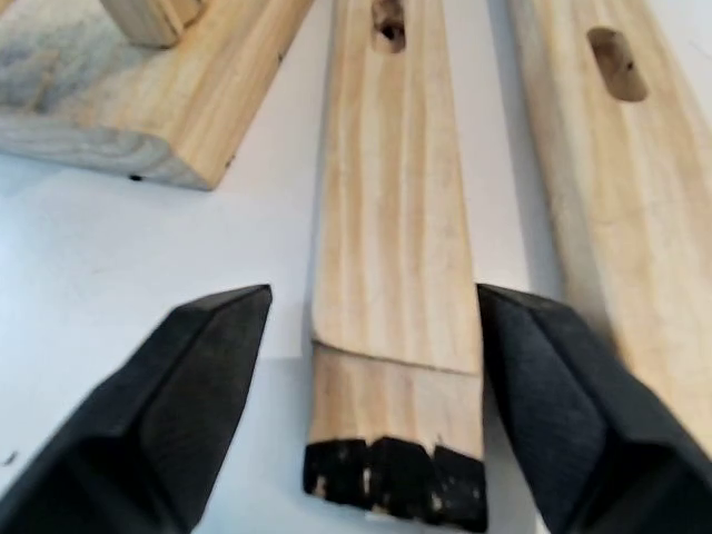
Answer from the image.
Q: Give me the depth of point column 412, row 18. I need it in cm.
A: 13.1 cm.
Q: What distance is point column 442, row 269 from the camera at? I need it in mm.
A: 89 mm.
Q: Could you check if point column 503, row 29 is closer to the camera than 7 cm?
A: No.
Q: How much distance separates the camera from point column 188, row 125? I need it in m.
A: 0.109 m.
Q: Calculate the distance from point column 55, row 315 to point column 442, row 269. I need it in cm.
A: 12.5 cm.
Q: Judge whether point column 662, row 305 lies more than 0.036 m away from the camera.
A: Yes.
